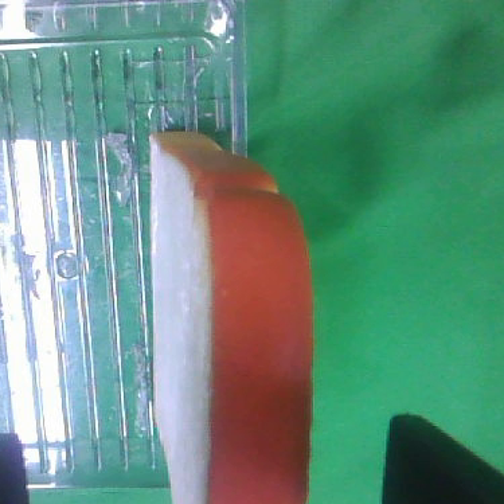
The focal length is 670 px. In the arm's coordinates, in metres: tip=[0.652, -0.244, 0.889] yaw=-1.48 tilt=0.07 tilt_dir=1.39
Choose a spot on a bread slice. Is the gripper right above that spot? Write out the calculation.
Bread slice: pixel (230, 265)
Going straight down, the gripper lands at: (195, 471)
Gap right in the image ≈ 0.005 m
Gap up in the image ≈ 0.035 m
Image right, in the arm's axes = (cos(yaw), sin(yaw)) = (cos(-1.48), sin(-1.48)) = (0.091, -0.996)
Image up, in the arm's axes = (-sin(yaw), cos(yaw)) = (0.996, 0.091)
Move = gap right × image right + gap up × image up = 0.005 × (0.091, -0.996) + 0.035 × (0.996, 0.091) = (0.035, -0.002) m
Target = tip + move = (0.652, -0.244) + (0.035, -0.002) = (0.687, -0.246) m
Distance to move = √(0.035² + (-0.002)²) = 0.035 m
Lined up (within 0.02 m)? 0.035 ≥ 0.02, so no
